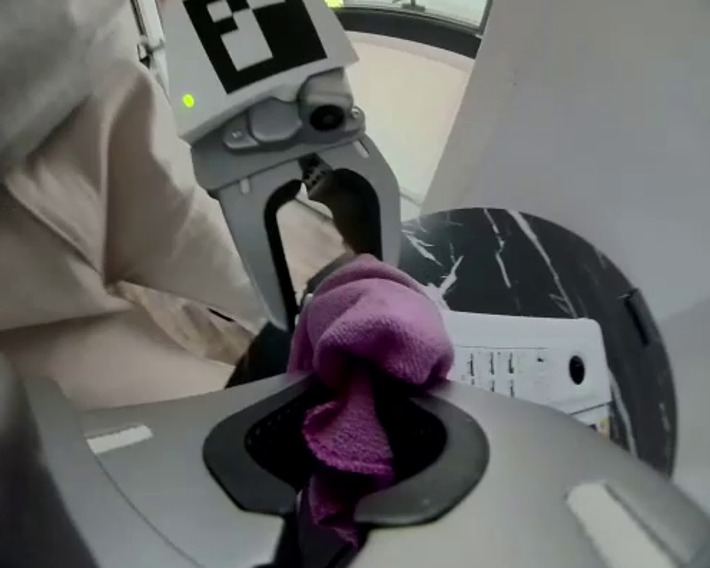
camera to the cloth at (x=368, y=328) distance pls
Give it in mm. Around 94 millimeters.
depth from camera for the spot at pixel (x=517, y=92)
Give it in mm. Looks like 305 millimeters.
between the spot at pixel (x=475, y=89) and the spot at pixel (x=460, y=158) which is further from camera The spot at pixel (x=460, y=158) sits farther back.
